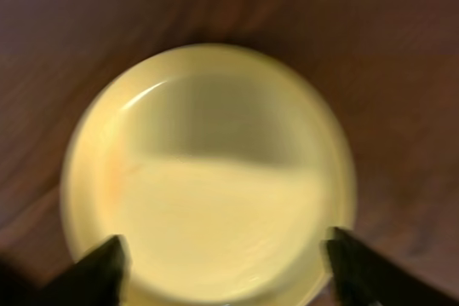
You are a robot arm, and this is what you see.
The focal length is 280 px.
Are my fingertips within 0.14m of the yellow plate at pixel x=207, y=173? Yes.
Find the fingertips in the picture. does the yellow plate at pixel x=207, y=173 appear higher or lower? Higher.
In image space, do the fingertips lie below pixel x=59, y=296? No.
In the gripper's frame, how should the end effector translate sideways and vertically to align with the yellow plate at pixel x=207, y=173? Left: 0.008m, down: 0.021m.
